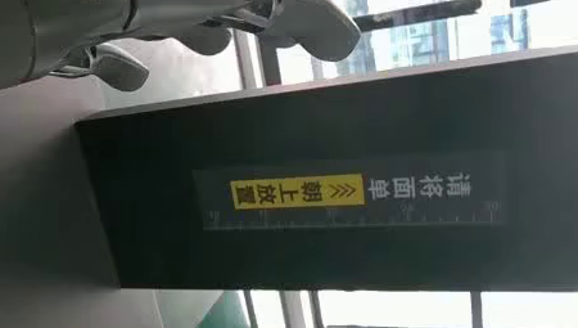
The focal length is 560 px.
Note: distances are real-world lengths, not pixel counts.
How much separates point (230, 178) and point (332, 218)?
6.8 cm

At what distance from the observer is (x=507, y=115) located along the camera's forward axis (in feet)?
1.02

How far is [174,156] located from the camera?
0.36 metres

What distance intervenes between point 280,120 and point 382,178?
0.224ft

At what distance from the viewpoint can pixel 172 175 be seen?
36.5 centimetres

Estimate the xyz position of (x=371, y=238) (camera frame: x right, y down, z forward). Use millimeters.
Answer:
(49, 46, 348)

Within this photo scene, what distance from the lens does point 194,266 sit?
0.38 metres

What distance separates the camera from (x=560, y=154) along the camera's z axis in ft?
1.01

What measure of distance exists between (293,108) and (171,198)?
0.345 ft

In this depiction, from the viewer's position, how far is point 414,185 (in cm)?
33.2

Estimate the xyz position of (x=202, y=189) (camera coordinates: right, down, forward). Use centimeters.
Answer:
(-5.8, 1.7, 36.3)

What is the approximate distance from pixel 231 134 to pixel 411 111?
10.7cm

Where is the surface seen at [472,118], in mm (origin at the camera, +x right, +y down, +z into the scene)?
(96, -24, 315)

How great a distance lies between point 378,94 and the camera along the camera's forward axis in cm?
32.2

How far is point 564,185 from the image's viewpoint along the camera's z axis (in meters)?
0.31

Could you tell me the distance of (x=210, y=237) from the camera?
0.37 m

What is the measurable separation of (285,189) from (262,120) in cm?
4.6

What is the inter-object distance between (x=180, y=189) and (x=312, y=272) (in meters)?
0.10
